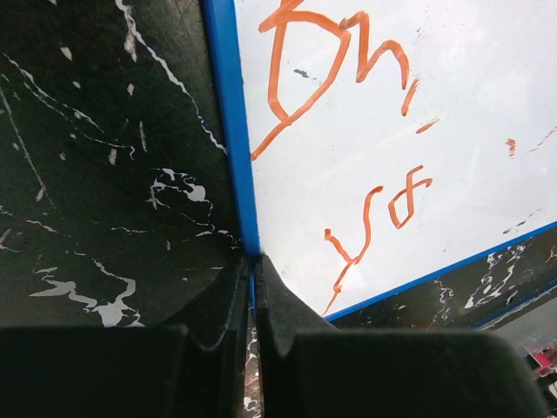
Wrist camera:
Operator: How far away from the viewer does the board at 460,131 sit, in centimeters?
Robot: 14.5 cm.
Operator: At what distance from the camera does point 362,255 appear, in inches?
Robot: 7.1 in.
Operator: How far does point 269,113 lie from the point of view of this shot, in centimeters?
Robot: 10.4 cm.
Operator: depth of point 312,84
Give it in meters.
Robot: 0.103 m.
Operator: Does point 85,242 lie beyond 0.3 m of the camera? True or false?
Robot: False.
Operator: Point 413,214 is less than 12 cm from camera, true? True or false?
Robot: False.
